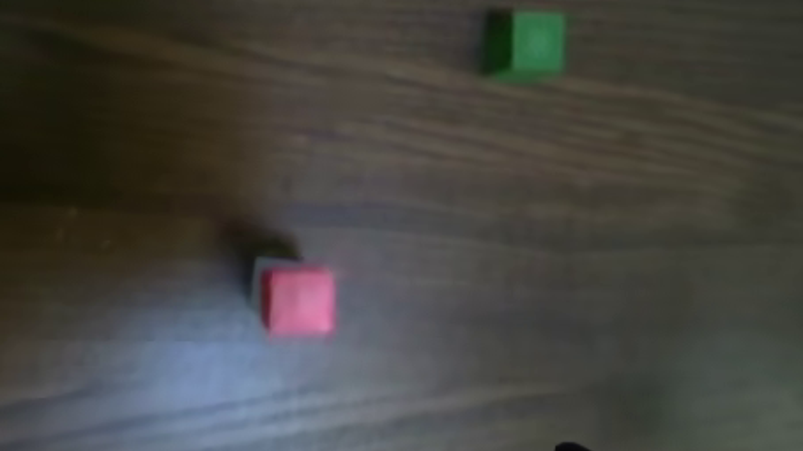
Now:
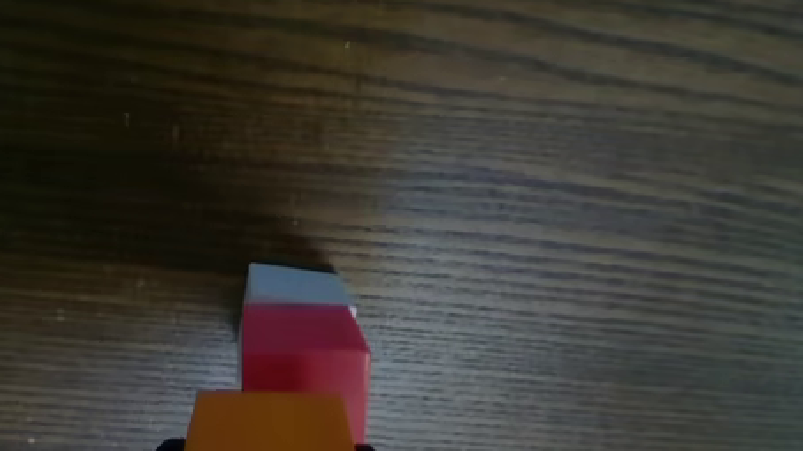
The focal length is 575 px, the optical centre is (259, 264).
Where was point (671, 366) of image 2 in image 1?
[507, 305]
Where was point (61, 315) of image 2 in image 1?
[151, 280]
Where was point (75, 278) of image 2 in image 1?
[161, 256]
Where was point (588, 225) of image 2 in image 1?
[449, 221]
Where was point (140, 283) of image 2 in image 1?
[200, 259]
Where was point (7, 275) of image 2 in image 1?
[120, 255]
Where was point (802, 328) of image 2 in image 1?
[571, 279]
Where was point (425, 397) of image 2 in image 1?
[369, 328]
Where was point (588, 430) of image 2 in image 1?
[466, 348]
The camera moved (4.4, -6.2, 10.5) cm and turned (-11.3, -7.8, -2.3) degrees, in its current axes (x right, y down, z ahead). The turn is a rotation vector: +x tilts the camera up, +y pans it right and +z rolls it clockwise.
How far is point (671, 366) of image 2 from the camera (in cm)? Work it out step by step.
Same point in image 1: (507, 305)
Lens distortion: small
Without the rotation = (507, 305) rotated by (11.3, 7.8, 2.3) degrees = (608, 202)
Parallax in y = 202 - 366 = -164 px
Pixels from centre = 202 - 264 = -62 px
Depth = (focal length * move down - pixels from centre * move ahead) / parallax = (575 * (-6.2) - (-62) * 10.5) / (-164) = (-3565 - (-651)) / (-164) = -2914 / (-164) = 17.8 cm
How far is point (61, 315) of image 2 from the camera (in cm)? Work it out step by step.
Same point in image 1: (151, 280)
Lens distortion: small
Without the rotation = (151, 280) rotated by (11.3, 7.8, 2.3) degrees = (231, 163)
Parallax in x = 231 - 61 = 170 px
Pixels from centre = 231 - 259 = -28 px
Depth = (focal length * move right - pixels from centre * move ahead) / parallax = (575 * 4.4 - (-28) * 10.5) / 170 = (2530 - (-294)) / 170 = 2824 / 170 = 16.6 cm
